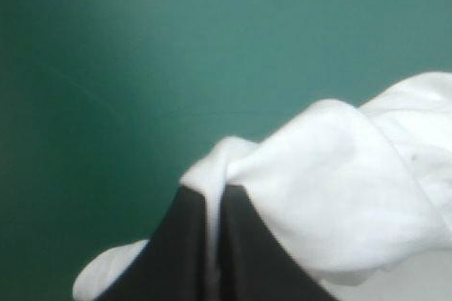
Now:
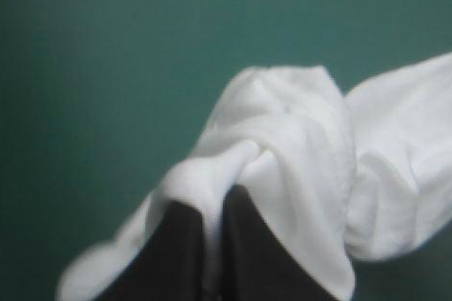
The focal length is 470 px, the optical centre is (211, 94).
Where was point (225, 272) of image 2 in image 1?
on the gripper
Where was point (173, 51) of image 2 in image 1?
[214, 33]
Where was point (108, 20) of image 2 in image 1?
[136, 1]
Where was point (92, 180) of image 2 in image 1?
[133, 195]
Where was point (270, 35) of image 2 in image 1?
[333, 0]
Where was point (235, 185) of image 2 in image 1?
moved
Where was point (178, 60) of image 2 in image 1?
[221, 43]
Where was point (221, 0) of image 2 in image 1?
out of view
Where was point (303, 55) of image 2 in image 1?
[377, 22]
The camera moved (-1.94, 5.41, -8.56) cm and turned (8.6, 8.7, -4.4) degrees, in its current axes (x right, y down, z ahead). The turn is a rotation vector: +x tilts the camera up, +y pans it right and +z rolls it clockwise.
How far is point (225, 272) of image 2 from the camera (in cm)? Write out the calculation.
Same point in image 1: it moves with the camera, so can't triangulate
Depth by eye ≈ 9.8 cm
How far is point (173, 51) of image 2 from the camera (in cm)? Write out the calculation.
Same point in image 1: (214, 33)
Lens distortion: small
Corrected for the turn = (214, 33) rotated by (-8.6, -8.7, 4.4) degrees = (144, 101)
Disparity in y = 101 - 51 = 50 px
Pixels from centre = 101 - 94 = 7 px
Depth = (focal length · move down - pixels from centre · move ahead) / disparity = (470 · 5.41 - 7 · (-8.56)) / 50 = (2542.7 - (-59.92)) / 50 = 2602.62 / 50 = 52.1 cm
